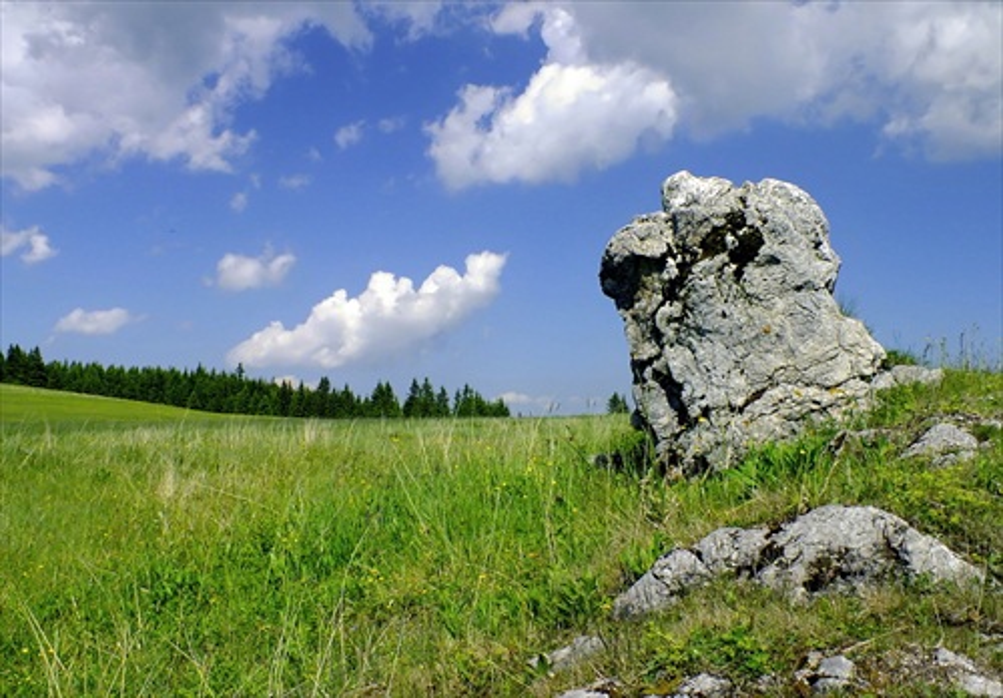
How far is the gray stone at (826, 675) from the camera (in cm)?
439.6
